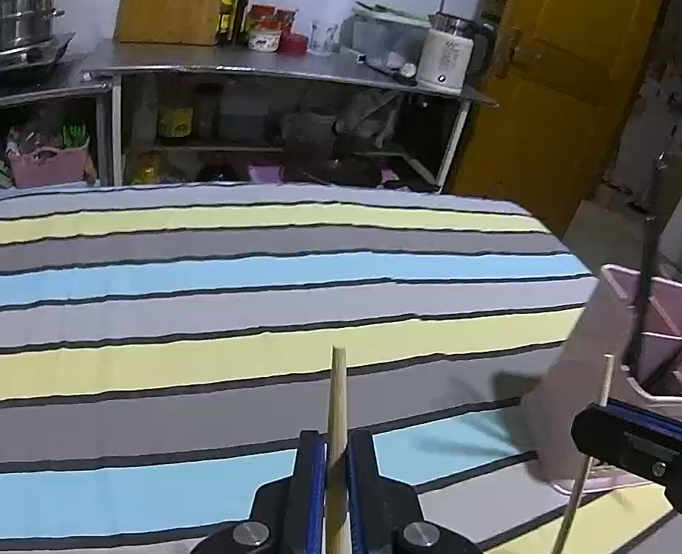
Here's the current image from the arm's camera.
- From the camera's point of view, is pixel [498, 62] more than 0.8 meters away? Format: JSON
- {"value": true}
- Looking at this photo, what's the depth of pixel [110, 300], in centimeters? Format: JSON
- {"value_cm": 34.5}
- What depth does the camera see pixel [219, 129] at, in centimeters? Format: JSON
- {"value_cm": 142.3}
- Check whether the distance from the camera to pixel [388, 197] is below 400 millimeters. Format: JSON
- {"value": false}
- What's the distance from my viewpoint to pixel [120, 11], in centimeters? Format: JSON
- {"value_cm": 114.6}
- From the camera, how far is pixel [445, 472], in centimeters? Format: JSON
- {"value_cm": 28.1}
